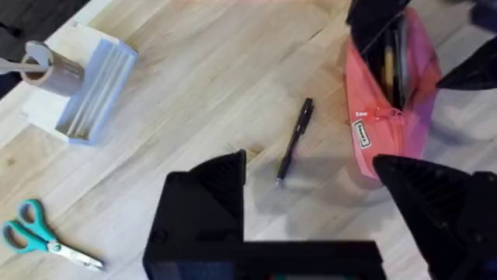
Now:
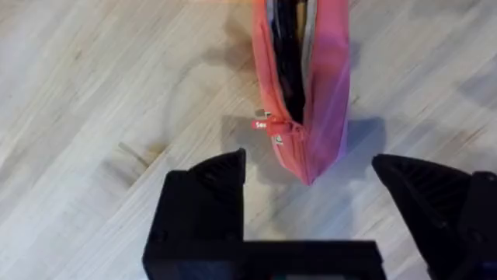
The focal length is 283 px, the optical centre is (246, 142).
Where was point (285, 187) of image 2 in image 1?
[362, 194]
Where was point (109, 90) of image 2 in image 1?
[229, 103]
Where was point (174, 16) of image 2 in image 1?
[286, 57]
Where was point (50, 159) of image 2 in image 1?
[173, 150]
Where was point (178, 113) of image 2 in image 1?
[278, 124]
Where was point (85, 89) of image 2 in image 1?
[212, 101]
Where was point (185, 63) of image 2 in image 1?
[289, 88]
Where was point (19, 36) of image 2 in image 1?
[176, 64]
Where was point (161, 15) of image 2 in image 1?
[277, 56]
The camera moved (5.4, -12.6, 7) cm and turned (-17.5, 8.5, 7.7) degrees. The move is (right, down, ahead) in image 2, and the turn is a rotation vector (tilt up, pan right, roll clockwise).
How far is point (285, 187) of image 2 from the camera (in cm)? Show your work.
Same point in image 1: (362, 194)
Lens distortion: small
With the camera's turn undone = (362, 194) rotated by (17.5, -8.5, -7.7) degrees = (315, 94)
Shift in y = 94 - 187 = -93 px
Pixels from centre = 94 - 142 = -48 px
Depth = (focal length * move down - pixels from centre * move ahead) / shift = (283 * (-12.6) - (-48) * 7) / (-93) = (-3565.8 - (-336)) / (-93) = -3229.8 / (-93) = 34.7 cm
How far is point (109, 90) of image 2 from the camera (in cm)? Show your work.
Same point in image 1: (229, 103)
Lens distortion: small
With the camera's turn undone = (229, 103) rotated by (17.5, -8.5, -7.7) degrees = (170, 12)
Shift in y = 12 - 90 = -78 px
Pixels from centre = 12 - 142 = -130 px
Depth = (focal length * move down - pixels from centre * move ahead) / shift = (283 * (-12.6) - (-130) * 7) / (-78) = (-3565.8 - (-910)) / (-78) = -2655.8 / (-78) = 34.0 cm
